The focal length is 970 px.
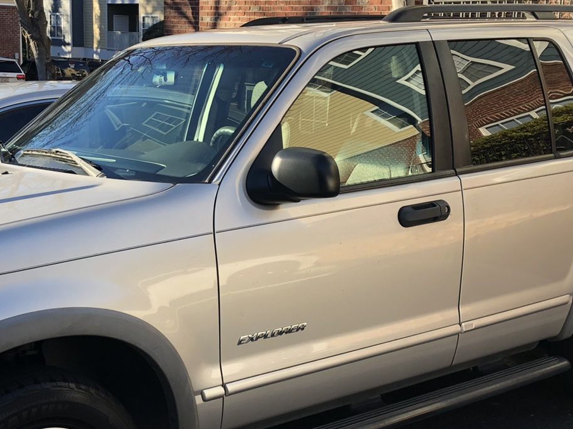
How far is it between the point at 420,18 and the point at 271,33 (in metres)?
0.89

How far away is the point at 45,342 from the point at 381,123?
1.69 m

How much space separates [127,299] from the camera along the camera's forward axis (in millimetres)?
3215

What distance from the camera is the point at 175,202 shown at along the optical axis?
3.40 m

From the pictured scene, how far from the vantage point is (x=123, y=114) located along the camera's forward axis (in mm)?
4162

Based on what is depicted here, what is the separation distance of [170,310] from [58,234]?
0.47m

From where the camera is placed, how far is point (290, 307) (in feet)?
11.9

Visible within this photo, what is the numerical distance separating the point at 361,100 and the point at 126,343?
1463 mm

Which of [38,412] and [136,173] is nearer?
[38,412]

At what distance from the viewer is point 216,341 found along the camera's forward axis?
344 cm

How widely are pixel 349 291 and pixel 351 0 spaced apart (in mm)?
10577

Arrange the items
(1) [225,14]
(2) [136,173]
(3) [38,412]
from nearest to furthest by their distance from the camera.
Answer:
(3) [38,412], (2) [136,173], (1) [225,14]

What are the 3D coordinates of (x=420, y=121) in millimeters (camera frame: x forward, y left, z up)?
(4217, -568, 399)

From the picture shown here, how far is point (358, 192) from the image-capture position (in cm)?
388

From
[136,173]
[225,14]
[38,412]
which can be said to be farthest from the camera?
[225,14]

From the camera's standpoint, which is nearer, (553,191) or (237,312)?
(237,312)

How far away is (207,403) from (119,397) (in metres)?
0.35

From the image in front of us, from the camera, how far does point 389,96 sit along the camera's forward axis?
13.7 ft

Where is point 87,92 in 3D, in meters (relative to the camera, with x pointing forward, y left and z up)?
(4.54, 0.94, 0.58)

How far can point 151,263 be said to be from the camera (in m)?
3.29

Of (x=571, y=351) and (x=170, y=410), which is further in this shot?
(x=571, y=351)

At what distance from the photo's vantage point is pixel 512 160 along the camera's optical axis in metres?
4.50

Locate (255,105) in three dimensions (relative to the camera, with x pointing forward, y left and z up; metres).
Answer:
(3.77, 0.12, 0.42)
